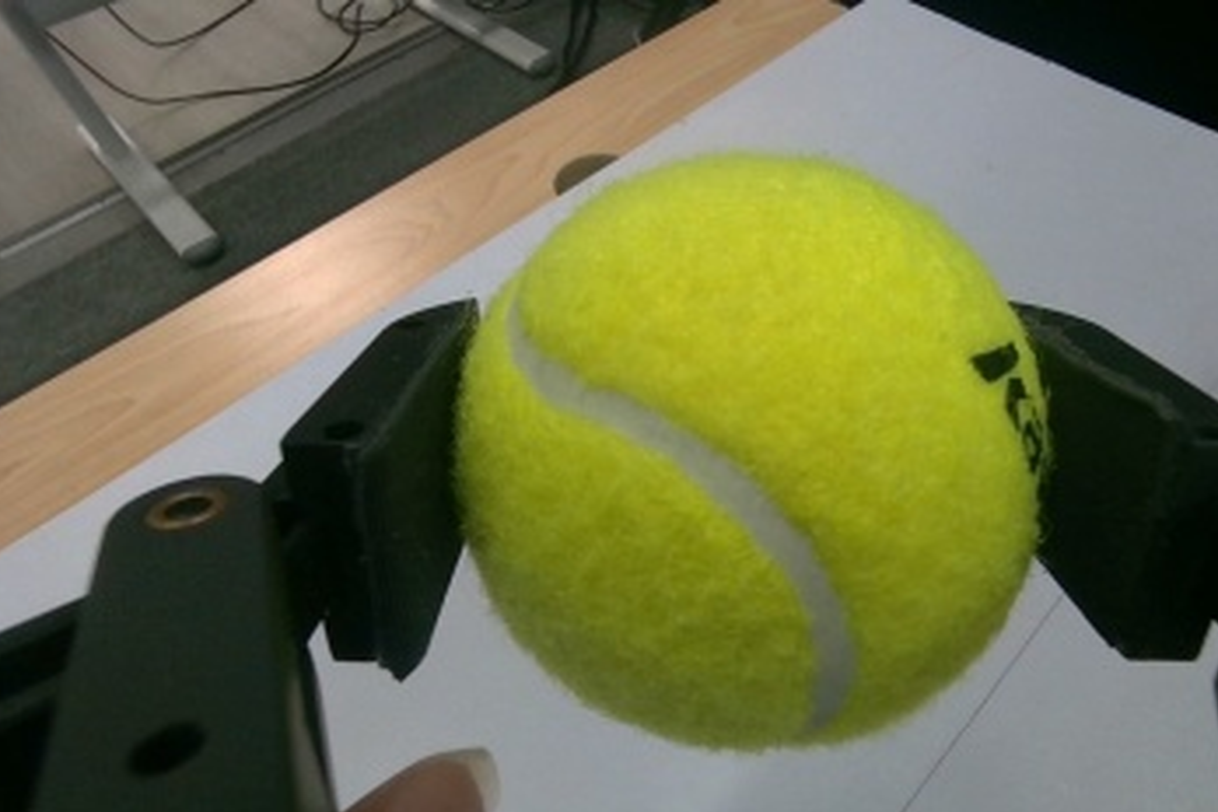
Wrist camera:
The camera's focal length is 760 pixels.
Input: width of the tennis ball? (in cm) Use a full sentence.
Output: The real-world width of the tennis ball is close to 6.7 cm.
